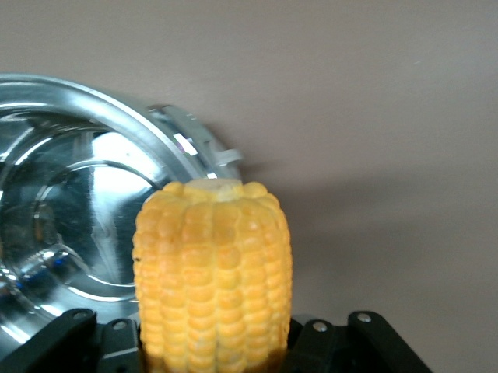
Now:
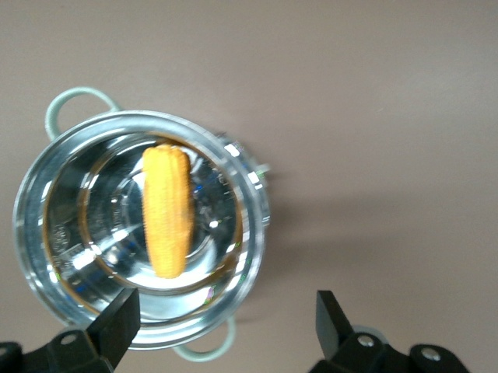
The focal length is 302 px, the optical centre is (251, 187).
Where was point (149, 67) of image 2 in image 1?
[89, 25]
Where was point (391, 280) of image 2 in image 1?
[442, 298]
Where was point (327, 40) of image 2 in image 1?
out of view
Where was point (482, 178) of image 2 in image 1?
out of view
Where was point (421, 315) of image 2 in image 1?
[487, 345]
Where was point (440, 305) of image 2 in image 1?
out of view
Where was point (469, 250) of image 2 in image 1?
out of view
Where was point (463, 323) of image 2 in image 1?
out of view
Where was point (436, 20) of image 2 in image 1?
out of view
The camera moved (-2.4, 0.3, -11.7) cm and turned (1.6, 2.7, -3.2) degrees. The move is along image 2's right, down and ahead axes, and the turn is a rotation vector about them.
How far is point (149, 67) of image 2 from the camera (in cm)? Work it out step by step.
Same point in image 1: (89, 25)
Lens distortion: small
Without the rotation = (89, 25) rotated by (-1.6, -2.7, 3.2) degrees = (82, 22)
Parallax in x = 82 − 149 = -67 px
Pixels from centre = 82 − 251 = -169 px
Depth = (focal length × move right − pixels from centre × move ahead) ÷ parallax = (302 × (-2.4) − (-169) × (-11.7)) ÷ (-67) = (-724.8 − 1977.3) ÷ (-67) = -2702.1 ÷ (-67) = 40.3 cm
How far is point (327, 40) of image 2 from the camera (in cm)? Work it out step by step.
Same point in image 1: out of view, so can't triangulate
Depth by eye ≈ 40.9 cm
